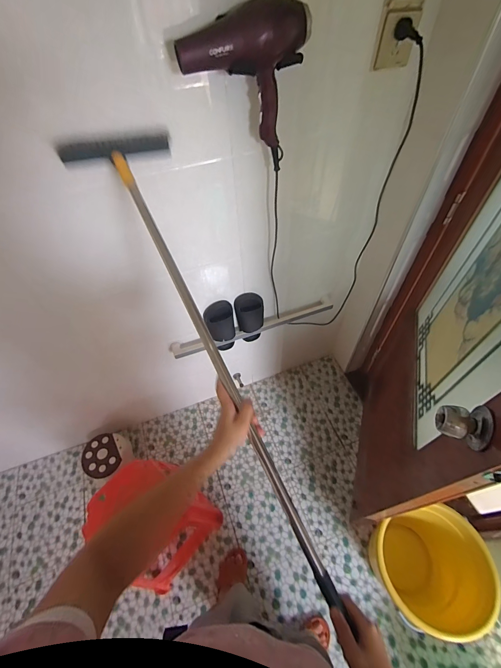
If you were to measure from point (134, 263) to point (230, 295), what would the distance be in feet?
1.11

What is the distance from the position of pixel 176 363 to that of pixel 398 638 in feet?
4.65

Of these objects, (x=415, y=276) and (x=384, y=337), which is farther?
(x=384, y=337)

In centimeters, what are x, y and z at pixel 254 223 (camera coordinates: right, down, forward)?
(1.2, -32.6, 87.7)

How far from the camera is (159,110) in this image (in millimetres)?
605

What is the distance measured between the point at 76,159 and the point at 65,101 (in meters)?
0.10

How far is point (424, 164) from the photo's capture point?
0.80m

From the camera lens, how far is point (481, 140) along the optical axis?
73.6 cm

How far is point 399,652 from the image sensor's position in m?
1.05

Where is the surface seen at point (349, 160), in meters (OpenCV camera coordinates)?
(0.304, -0.535, 0.914)

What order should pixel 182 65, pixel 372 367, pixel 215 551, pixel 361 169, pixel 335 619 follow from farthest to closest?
pixel 372 367
pixel 215 551
pixel 361 169
pixel 182 65
pixel 335 619

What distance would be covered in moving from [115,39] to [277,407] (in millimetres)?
1465

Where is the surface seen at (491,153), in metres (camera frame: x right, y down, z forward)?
(0.580, -0.433, 0.713)

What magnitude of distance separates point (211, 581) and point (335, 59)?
1954 millimetres

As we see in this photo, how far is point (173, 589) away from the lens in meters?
1.18

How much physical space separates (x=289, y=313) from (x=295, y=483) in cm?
78.7

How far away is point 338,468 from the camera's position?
1420mm

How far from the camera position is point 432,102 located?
727mm

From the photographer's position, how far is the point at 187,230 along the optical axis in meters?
0.81

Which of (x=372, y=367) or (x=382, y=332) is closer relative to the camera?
(x=382, y=332)

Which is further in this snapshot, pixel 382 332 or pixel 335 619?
pixel 382 332

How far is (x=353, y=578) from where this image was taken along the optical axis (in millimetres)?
1174

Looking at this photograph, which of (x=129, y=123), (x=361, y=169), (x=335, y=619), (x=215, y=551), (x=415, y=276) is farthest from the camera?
(x=215, y=551)
